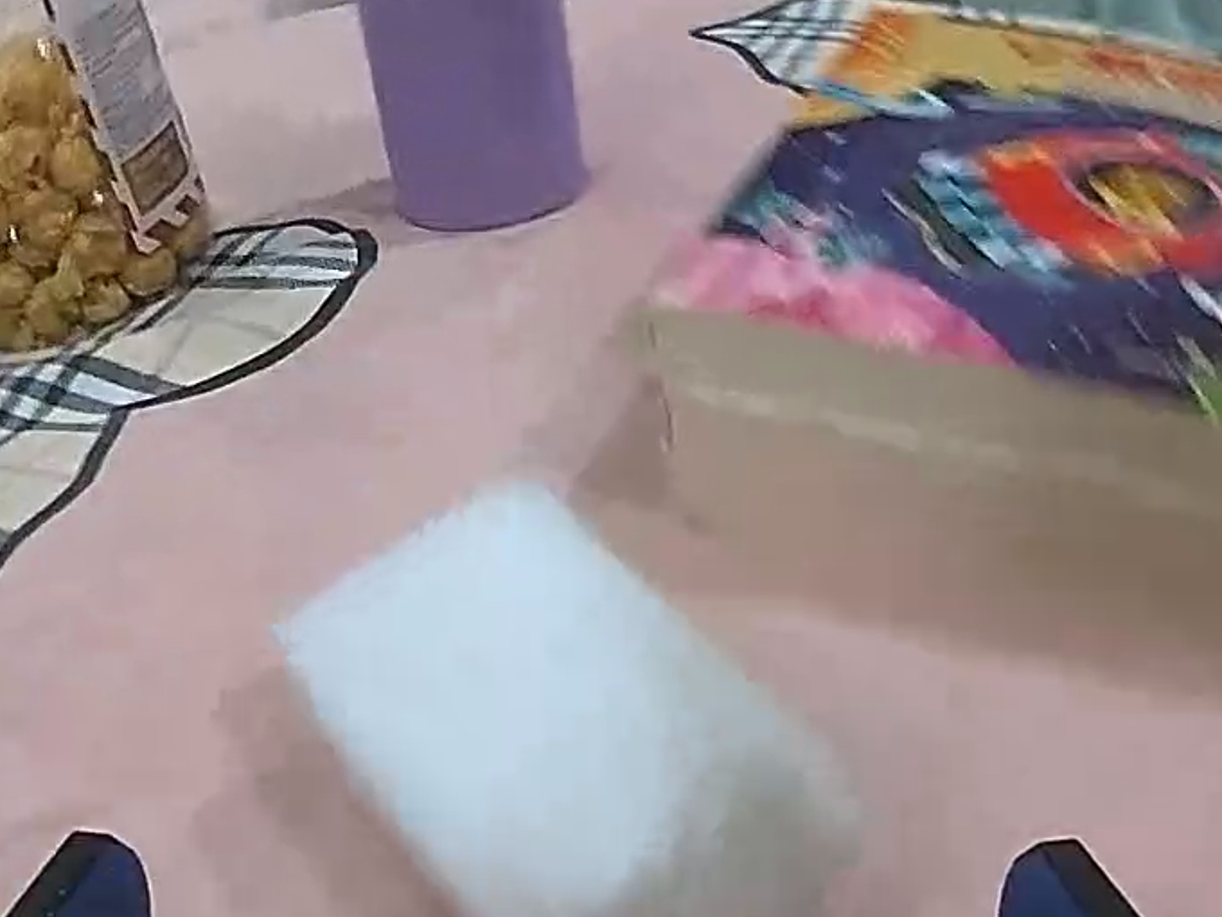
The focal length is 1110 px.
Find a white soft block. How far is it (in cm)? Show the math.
Location: (565, 777)
Endpoints: (425, 879), (718, 644)
Apparent size = sqrt((718 - 425)^2 + (879 - 644)^2) = 376 px
Real size ≈ 4.8 cm
Distance from the camera = focal length * real size / apparent size = 1110 * 4.8 / 376 = 14.2 cm
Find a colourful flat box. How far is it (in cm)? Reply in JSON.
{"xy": [1122, 328], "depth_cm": 17.3}
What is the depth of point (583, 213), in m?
0.33
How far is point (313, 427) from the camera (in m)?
0.26
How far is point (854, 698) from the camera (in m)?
0.18
